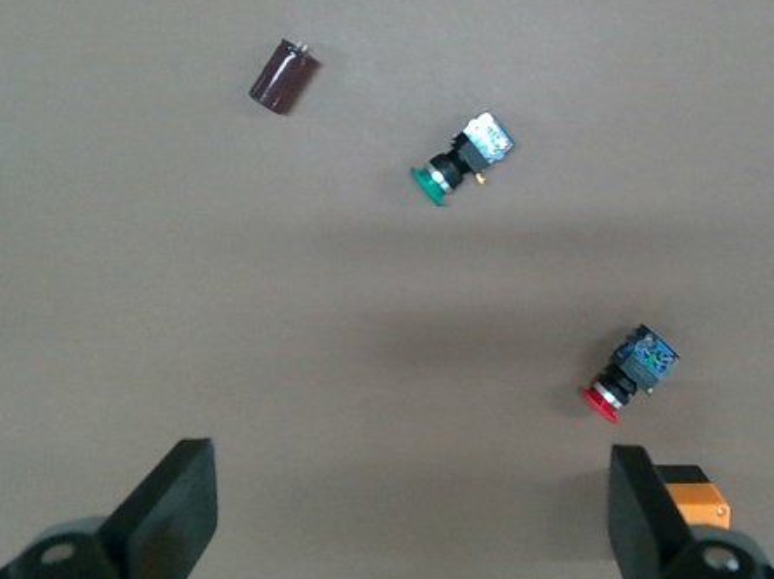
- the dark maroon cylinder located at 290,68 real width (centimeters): 3.2
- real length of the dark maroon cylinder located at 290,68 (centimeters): 5.5
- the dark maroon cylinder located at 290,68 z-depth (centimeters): 50.6
